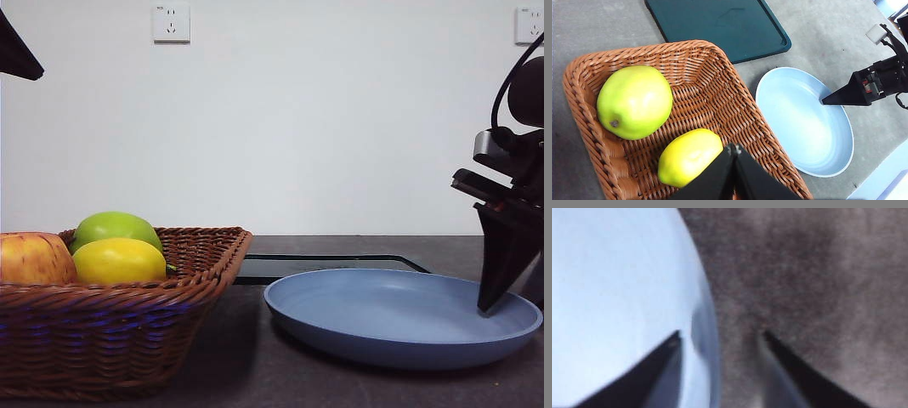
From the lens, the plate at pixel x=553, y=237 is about 6 in away.
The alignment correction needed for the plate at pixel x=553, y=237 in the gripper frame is 3 in to the left and 1 in up.
